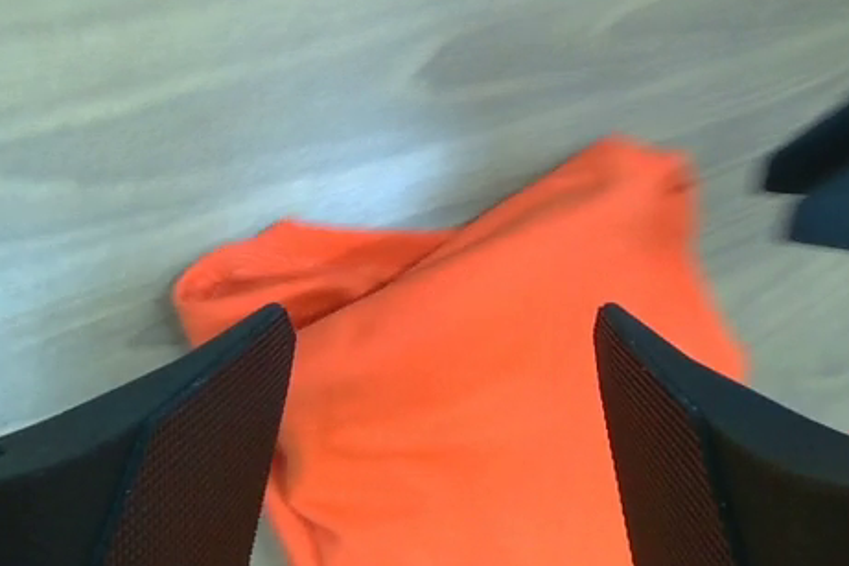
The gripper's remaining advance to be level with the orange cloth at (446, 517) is two centimetres.
